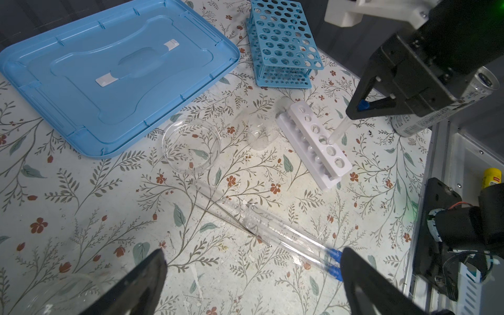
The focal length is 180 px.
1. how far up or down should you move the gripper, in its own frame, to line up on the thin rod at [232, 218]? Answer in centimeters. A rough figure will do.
Move the gripper 11 cm down.
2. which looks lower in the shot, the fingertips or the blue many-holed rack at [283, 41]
The fingertips are lower in the shot.
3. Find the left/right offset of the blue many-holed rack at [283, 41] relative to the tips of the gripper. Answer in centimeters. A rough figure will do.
Best guess: 7 cm to the right.
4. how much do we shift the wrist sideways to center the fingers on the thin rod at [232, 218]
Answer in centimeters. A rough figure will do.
Around 3 cm to the left.
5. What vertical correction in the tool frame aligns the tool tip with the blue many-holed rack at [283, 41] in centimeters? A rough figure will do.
Just 12 cm up.
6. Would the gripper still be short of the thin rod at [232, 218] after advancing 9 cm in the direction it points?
Yes.
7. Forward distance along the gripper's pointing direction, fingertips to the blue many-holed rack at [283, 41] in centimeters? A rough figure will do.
36 cm.
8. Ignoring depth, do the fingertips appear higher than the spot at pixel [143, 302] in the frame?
Yes.
